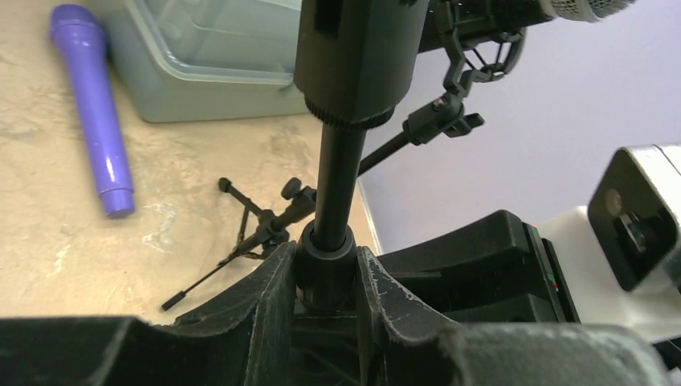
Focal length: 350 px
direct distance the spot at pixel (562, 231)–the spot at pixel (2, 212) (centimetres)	40
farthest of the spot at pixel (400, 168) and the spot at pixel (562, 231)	spot at pixel (400, 168)
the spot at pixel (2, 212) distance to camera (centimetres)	29
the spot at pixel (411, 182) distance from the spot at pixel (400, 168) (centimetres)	4
